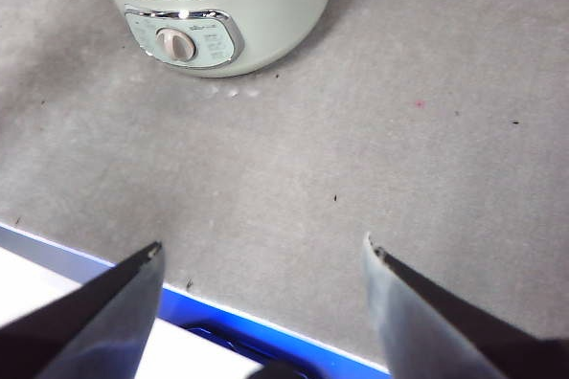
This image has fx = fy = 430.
**Question:** Straight-line distance, gripper fingertips to the pot at pixel x=215, y=7 in inches? Tell me briefly.
**Answer:** The pot at pixel x=215, y=7 is 12.7 inches away.

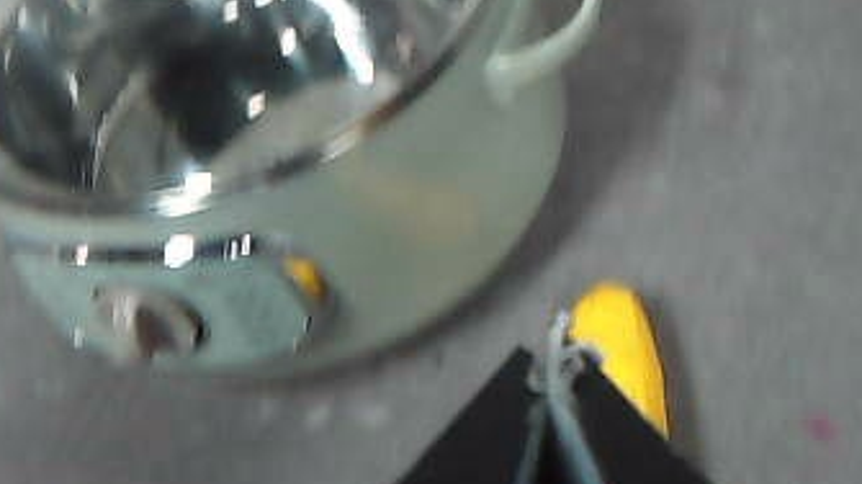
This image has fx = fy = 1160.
**Question:** Straight-line distance, gripper fingertips to the pot at pixel x=415, y=204 in inches? Tell me briefly.
**Answer:** The pot at pixel x=415, y=204 is 12.0 inches away.

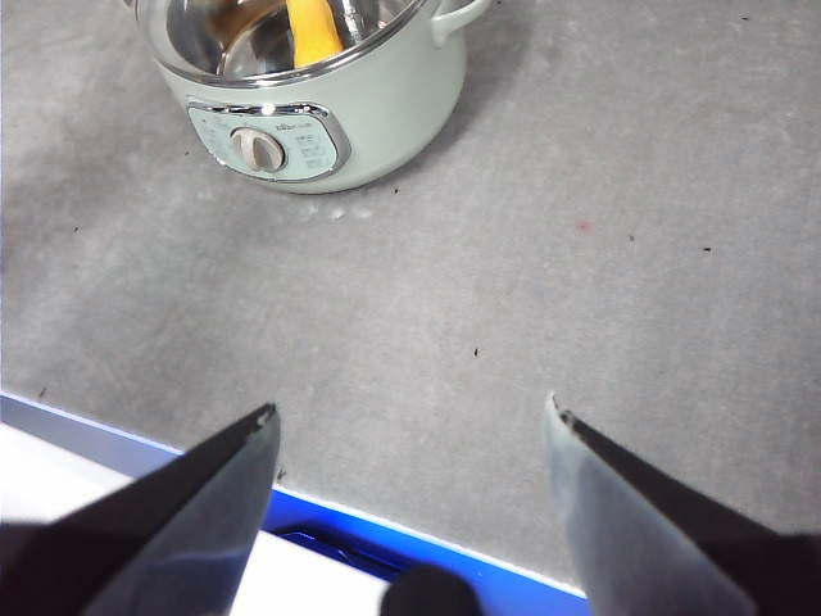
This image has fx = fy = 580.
**Question:** Straight-line distance, gripper fingertips to the pot at pixel x=314, y=103 in inches? Tell me briefly.
**Answer:** The pot at pixel x=314, y=103 is 12.7 inches away.

